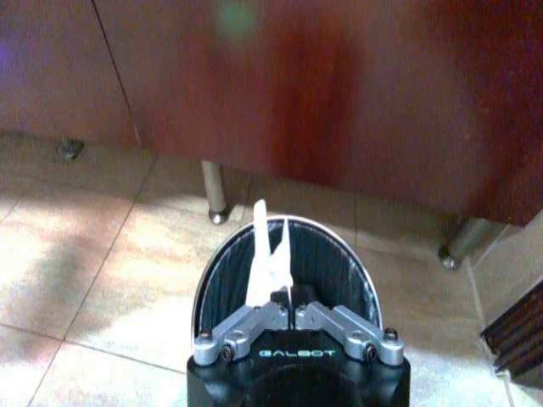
(1) depth of the spot at pixel (x=468, y=189) relative to the spot at pixel (x=343, y=266), how much more
Tell me briefly.
Solution: by 10.2 centimeters
(2) Distance from camera: which is greater, the spot at pixel (x=120, y=320) or the spot at pixel (x=294, y=101)? Tell me briefly.
Solution: The spot at pixel (x=120, y=320) is more distant.
(3) distance camera the bin @ (x=329, y=259)
Tell me briefly.
Solution: It's 41.8 centimeters away.
(4) How far from the camera would you say the spot at pixel (x=116, y=107) is? Tell me briefly.
Solution: Around 53.7 centimeters.
(5) What's the 3D distance the spot at pixel (x=13, y=64) to the bin @ (x=329, y=259)? Tell me briefly.
Solution: They're about 64.2 centimeters apart.
(6) depth of the spot at pixel (x=13, y=64)
Tell me briefly.
Solution: About 52.0 centimeters.
